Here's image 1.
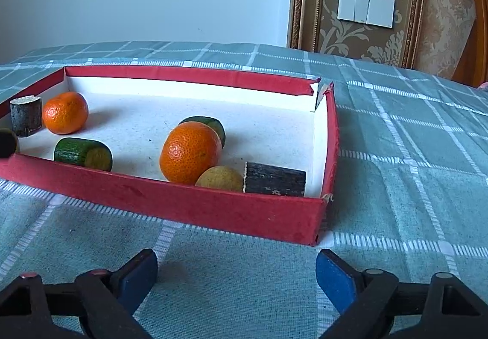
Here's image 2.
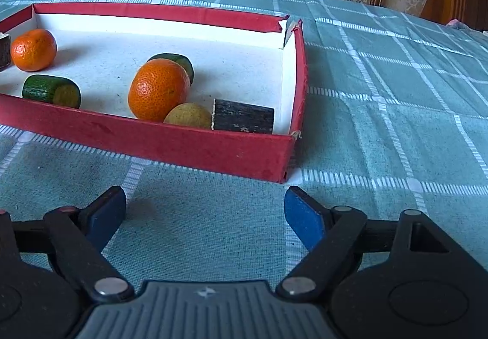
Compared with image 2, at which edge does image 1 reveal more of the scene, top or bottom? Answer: top
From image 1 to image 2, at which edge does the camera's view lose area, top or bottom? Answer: top
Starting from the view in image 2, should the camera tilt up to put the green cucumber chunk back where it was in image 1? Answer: yes
